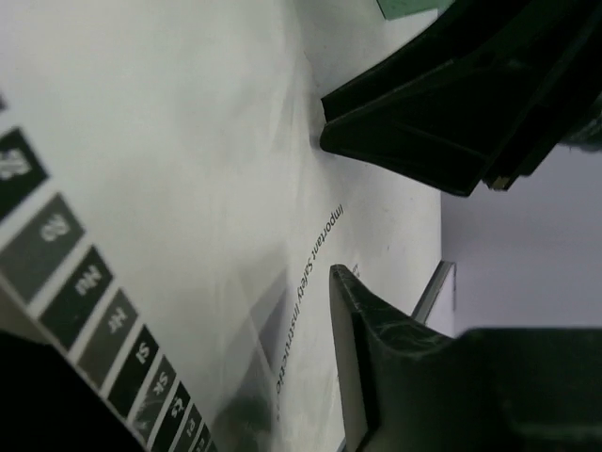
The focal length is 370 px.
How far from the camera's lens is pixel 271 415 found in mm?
185

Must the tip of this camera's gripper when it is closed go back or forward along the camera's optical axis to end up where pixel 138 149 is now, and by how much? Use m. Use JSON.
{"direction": "back", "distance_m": 0.040}

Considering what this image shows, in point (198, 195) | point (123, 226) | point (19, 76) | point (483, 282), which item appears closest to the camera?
point (19, 76)

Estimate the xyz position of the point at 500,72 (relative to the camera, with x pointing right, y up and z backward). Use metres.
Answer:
(0.085, 0.065, -0.150)

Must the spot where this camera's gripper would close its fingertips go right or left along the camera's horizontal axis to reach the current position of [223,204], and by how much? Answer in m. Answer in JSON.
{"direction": "left", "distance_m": 0.022}

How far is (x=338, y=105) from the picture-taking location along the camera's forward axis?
0.674 feet

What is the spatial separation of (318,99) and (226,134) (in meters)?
0.083

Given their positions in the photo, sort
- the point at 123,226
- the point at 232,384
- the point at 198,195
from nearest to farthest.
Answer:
the point at 123,226
the point at 198,195
the point at 232,384

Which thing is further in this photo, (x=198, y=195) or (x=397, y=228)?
(x=397, y=228)

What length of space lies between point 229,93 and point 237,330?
0.320ft

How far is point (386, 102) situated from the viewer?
0.555 ft

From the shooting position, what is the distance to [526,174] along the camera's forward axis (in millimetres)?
178

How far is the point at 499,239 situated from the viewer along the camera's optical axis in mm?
569

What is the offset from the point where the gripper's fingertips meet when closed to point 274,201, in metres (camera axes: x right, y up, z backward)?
(-0.004, 0.030, -0.026)

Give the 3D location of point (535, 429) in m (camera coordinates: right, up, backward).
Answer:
(0.019, -0.016, -0.029)

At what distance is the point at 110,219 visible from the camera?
10.3cm

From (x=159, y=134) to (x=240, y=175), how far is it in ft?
0.138

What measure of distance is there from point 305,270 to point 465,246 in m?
0.476

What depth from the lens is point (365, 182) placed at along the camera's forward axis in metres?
0.276

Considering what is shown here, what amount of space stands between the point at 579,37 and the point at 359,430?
0.154m

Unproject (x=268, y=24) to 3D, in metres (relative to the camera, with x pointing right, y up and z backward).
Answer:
(-0.011, 0.092, -0.165)

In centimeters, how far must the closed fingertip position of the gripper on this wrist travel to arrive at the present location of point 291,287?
4.7

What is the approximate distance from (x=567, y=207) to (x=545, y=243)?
61mm

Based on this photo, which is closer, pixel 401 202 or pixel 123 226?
pixel 123 226

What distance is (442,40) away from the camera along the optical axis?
7.04 inches

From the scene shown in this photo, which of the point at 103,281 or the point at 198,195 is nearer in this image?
the point at 103,281

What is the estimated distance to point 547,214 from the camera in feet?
1.714
